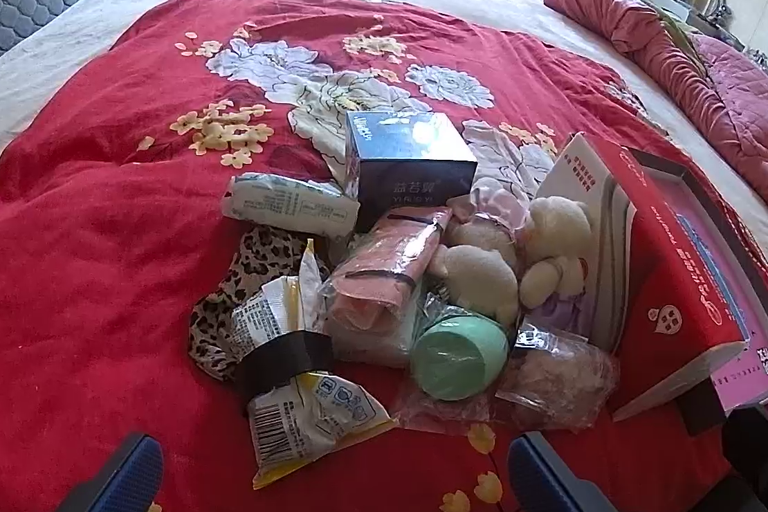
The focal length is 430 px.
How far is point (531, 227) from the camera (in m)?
0.219
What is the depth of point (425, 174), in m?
0.240
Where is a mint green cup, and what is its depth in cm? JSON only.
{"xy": [457, 353], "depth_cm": 19.4}
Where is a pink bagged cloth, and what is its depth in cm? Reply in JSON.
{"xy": [385, 281], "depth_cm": 19.1}
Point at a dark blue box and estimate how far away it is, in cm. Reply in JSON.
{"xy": [409, 163], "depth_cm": 23.5}
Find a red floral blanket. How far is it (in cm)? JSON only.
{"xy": [66, 281], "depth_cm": 22.3}
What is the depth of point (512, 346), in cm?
21.1
